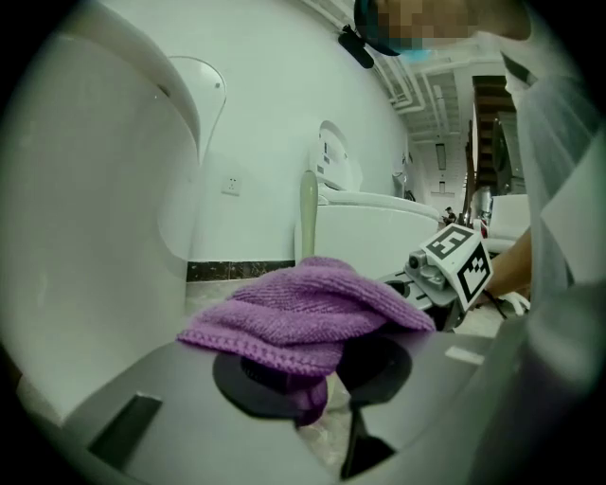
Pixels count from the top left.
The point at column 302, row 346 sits 6.6 cm from the camera.
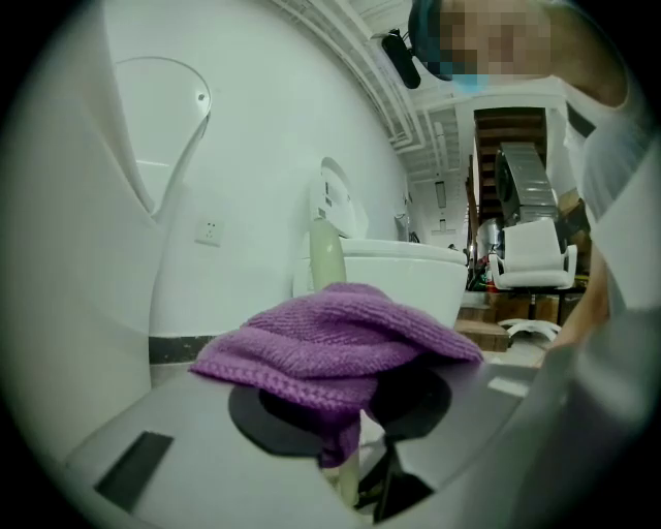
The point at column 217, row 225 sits 47.3 cm from the camera.
